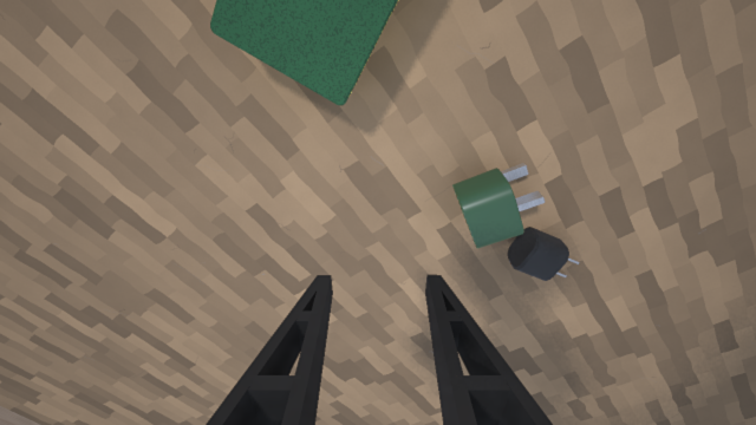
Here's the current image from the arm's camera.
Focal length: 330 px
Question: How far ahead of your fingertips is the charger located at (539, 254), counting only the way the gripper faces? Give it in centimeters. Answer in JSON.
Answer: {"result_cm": 8.8}

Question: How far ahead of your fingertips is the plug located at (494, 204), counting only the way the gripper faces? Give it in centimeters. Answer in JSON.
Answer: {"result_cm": 8.1}

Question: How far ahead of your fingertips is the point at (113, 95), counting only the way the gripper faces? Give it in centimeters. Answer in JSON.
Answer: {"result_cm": 12.1}

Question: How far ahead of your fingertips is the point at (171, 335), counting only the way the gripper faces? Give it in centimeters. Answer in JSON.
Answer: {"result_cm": 11.3}

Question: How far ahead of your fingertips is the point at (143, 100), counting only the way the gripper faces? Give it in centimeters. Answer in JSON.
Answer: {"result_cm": 12.0}

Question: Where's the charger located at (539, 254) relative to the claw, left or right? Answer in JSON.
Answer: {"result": "right"}

